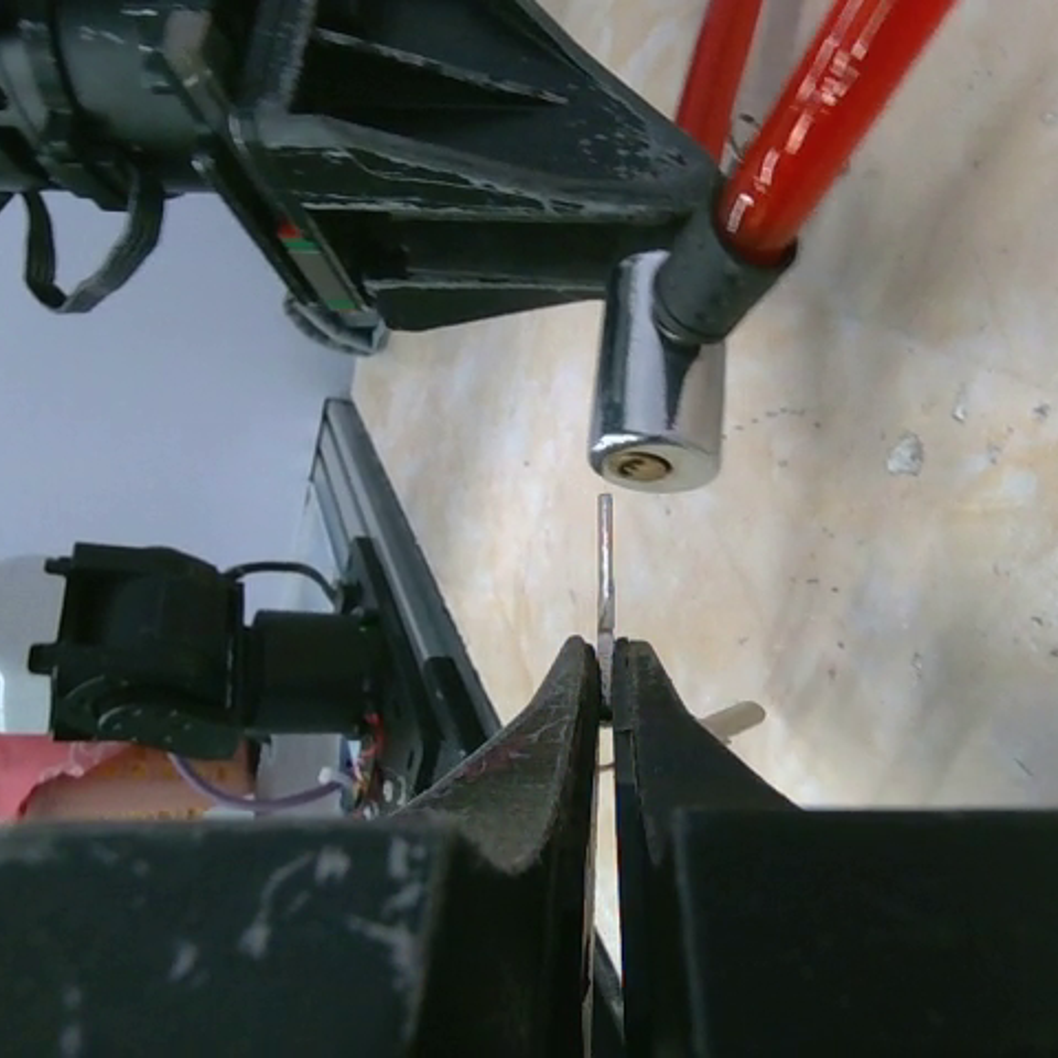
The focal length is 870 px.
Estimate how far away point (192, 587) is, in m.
0.394
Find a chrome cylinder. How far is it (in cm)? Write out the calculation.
Pixel: (655, 417)
Edges: (598, 367), (723, 377)
Apparent size = sqrt((723 - 598)**2 + (377 - 367)**2) = 125 px
Real size ~ 2.3 cm
Depth = focal length * real size / apparent size = 870 * 2.3 / 125 = 16.0 cm
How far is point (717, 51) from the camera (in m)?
0.186
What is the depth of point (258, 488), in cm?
70.2
